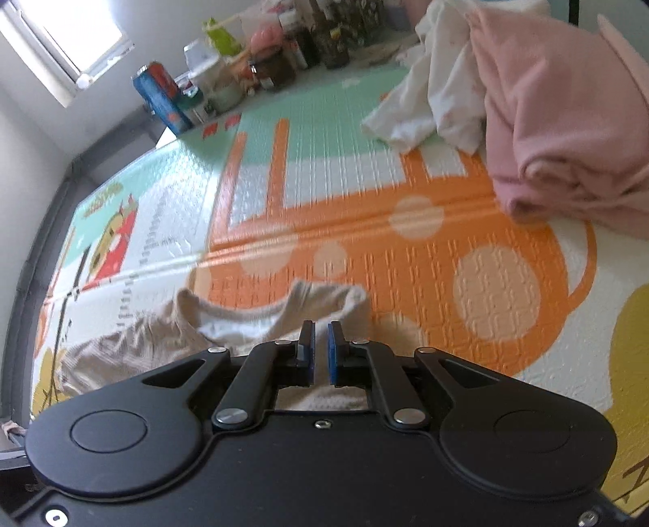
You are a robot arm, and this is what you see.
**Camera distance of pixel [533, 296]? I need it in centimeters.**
18.0 cm

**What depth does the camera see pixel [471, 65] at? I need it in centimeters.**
24.3 cm

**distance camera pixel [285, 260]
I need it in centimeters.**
26.7 cm

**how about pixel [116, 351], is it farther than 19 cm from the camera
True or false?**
true

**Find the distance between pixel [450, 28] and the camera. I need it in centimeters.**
24.6 cm

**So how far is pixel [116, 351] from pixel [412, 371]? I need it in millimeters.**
304 mm

